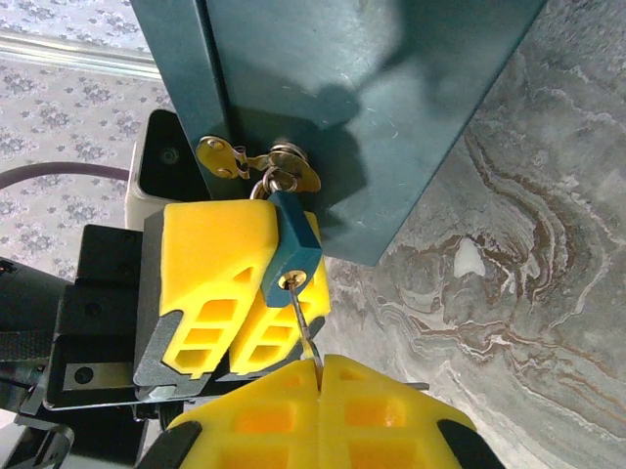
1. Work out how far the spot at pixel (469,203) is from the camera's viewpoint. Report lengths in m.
0.171
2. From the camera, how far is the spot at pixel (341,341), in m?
0.329
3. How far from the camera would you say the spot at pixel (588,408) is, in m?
0.111
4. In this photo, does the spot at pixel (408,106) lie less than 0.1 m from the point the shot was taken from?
Yes
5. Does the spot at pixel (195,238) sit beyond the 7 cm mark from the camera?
Yes
